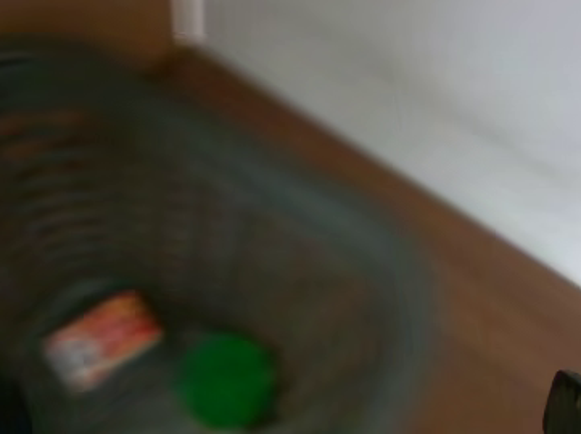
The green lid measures 7.2 cm across.
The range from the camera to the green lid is 39.0 cm.
